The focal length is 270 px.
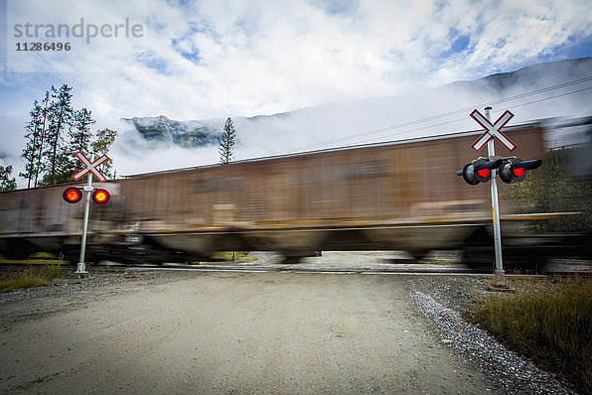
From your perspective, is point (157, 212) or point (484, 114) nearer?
point (484, 114)

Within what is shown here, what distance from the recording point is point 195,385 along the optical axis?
2406 millimetres

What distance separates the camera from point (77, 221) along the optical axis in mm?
11822

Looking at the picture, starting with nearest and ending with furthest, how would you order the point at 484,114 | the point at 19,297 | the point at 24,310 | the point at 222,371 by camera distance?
the point at 222,371
the point at 24,310
the point at 19,297
the point at 484,114

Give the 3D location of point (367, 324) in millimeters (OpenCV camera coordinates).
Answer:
(1074, 1918, 4061)

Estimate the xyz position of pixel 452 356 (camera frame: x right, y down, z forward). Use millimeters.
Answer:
(1762, 1798, 3029)

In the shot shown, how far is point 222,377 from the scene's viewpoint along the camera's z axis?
2.54 metres

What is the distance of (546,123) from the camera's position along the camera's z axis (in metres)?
7.78

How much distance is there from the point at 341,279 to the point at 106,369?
626 cm

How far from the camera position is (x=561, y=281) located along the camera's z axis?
4673 millimetres

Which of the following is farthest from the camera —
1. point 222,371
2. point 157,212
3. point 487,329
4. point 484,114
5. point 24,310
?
point 157,212

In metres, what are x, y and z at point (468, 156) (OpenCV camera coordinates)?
(5.22, -1.24, 8.15)

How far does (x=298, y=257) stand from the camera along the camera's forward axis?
10272 mm

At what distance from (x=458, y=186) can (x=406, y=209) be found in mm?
1627

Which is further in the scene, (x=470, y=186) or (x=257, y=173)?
(x=257, y=173)

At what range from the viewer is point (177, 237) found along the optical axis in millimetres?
10973

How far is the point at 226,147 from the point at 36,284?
1796 inches

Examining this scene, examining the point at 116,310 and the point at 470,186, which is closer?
the point at 116,310

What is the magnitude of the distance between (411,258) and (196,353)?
8192 millimetres

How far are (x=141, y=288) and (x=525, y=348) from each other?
7.29 metres

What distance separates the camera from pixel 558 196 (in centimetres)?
722

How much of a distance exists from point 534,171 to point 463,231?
100 inches

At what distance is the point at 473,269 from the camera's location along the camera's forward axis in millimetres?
8614
